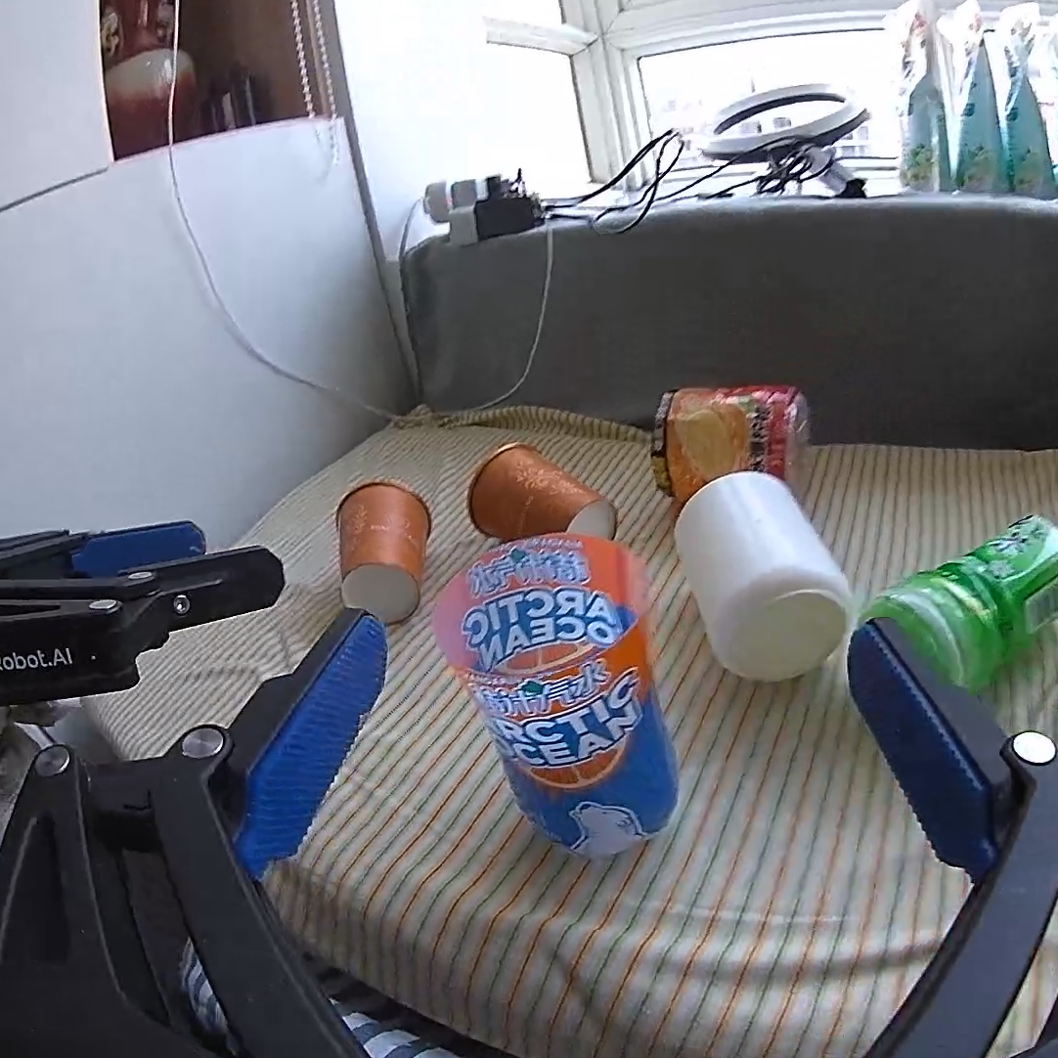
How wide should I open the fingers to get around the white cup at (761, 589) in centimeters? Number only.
6.6
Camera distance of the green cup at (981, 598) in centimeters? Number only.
21.0
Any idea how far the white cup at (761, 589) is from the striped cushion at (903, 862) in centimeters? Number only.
13.2
